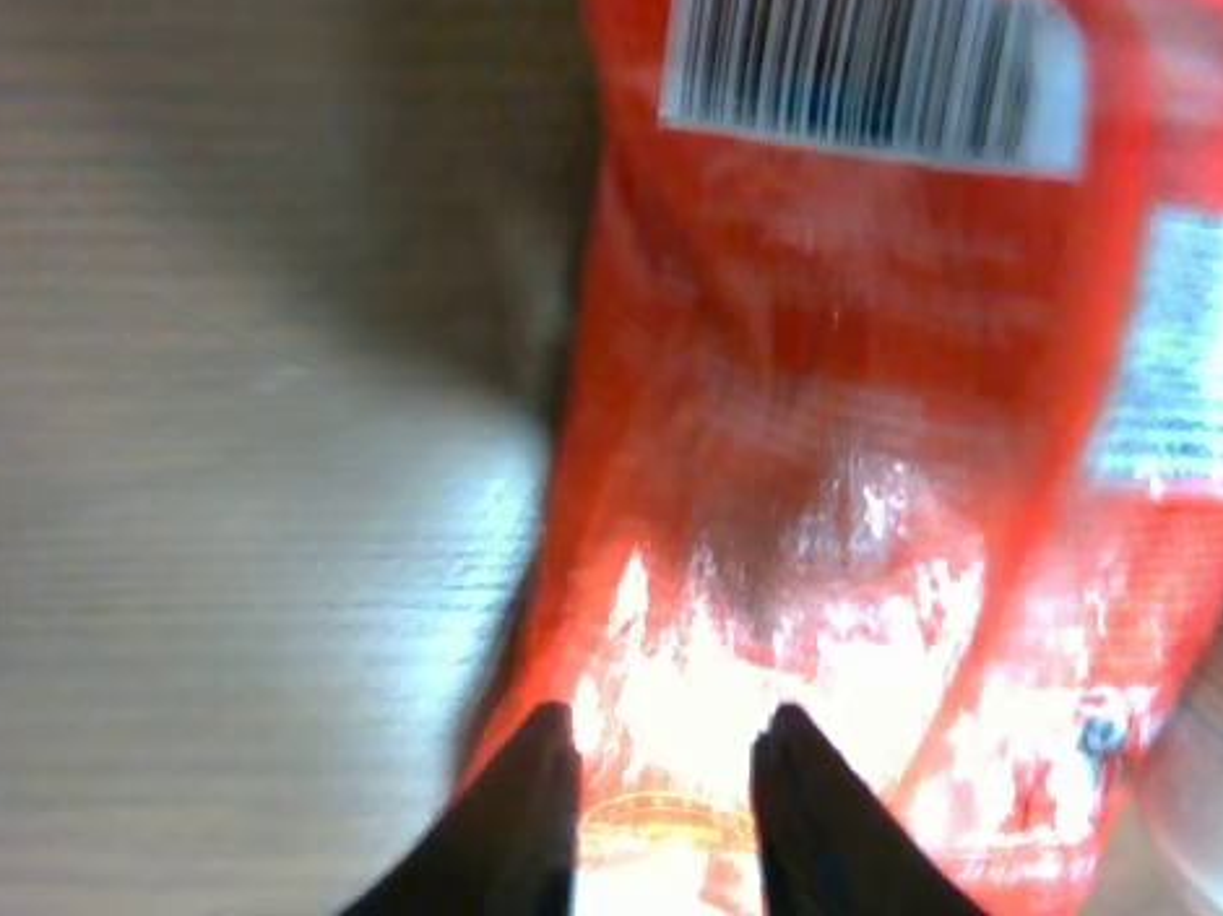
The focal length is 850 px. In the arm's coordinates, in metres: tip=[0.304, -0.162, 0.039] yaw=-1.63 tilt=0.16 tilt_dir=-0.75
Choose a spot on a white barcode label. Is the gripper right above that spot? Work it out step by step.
White barcode label: pixel (896, 68)
Spot straight below the gripper: (632, 633)
Error right in the image ≈ 0.028 m
Error up in the image ≈ 0.072 m
Image right, in the arm's axes = (cos(yaw), sin(yaw)) = (cos(-1.63), sin(-1.63)) = (-0.059, -0.998)
Image up, in the arm's axes = (-sin(yaw), cos(yaw)) = (0.998, -0.059)
Move = error right · image right + error up · image up = 0.028 · (-0.059, -0.998) + 0.072 · (0.998, -0.059) = (0.070, -0.032) m
Target = tip + move = (0.304, -0.162) + (0.070, -0.032) = (0.374, -0.194) m
Length of the move = √(0.070² + (-0.032)²) = 0.077 m
Lined up (within 0.02 m)? 0.077 ≥ 0.02, so no
